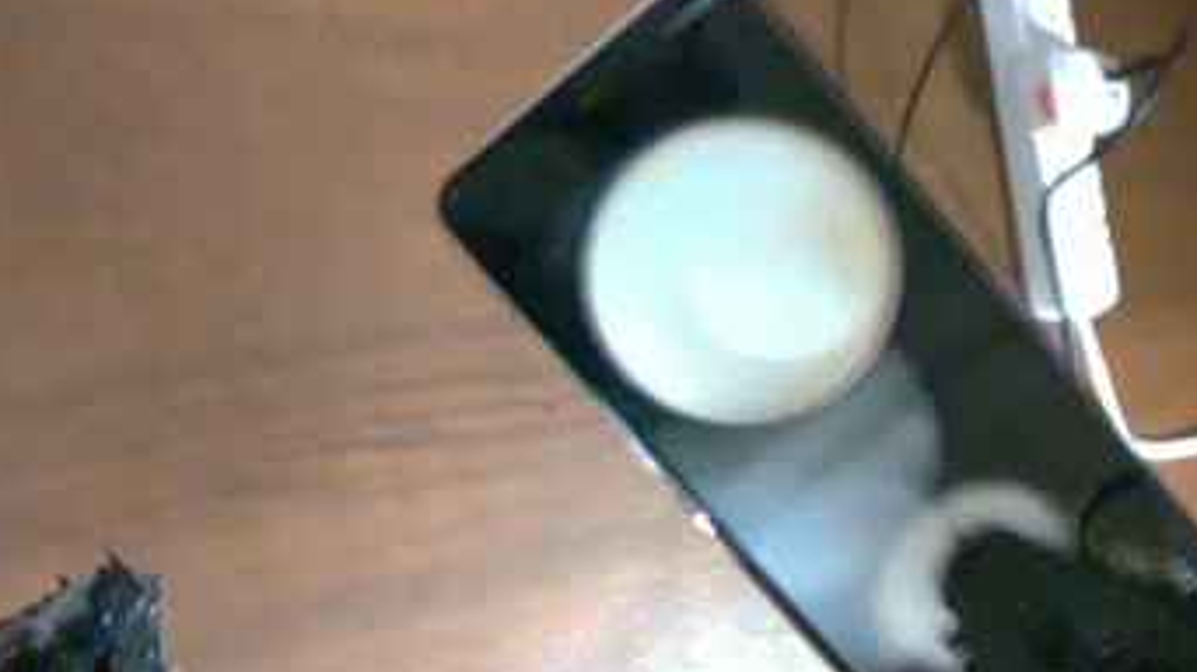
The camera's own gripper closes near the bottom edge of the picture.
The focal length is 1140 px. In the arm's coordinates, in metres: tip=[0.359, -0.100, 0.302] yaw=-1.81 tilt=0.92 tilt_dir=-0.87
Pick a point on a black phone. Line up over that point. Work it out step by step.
Black phone: pixel (964, 425)
Spot straight below the gripper: (57, 560)
Offset right in the picture: about 0.103 m
Offset up in the picture: about 0.029 m
Picture right, in the arm's axes = (cos(yaw), sin(yaw)) = (cos(-1.81), sin(-1.81)) = (-0.237, -0.972)
Picture up, in the arm's axes = (-sin(yaw), cos(yaw)) = (0.972, -0.237)
Move = offset right * picture right + offset up * picture up = 0.103 * (-0.237, -0.972) + 0.029 * (0.972, -0.237) = (0.004, -0.107) m
Target = tip + move = (0.359, -0.100) + (0.004, -0.107) = (0.363, -0.207) m
Length of the move = sqrt(0.004^2 + (-0.107)^2) = 0.107 m
Lined up before moving (within 0.02 m)? 0.107 >= 0.02, so no
